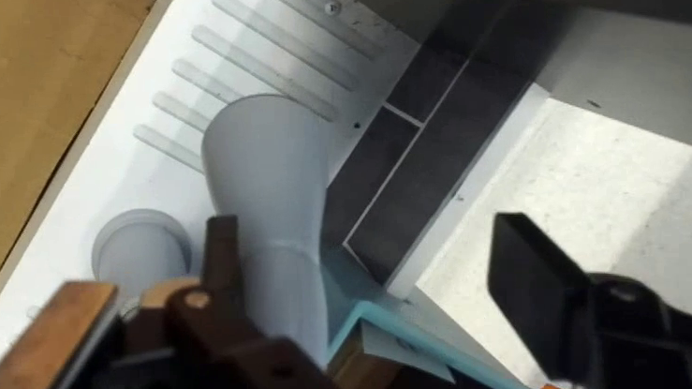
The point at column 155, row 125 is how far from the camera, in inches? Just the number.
12.7
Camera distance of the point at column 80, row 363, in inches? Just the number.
3.9
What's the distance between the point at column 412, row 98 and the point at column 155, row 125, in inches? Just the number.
4.8
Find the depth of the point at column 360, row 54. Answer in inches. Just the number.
13.2
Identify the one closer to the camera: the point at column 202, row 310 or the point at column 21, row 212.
point at column 202, row 310
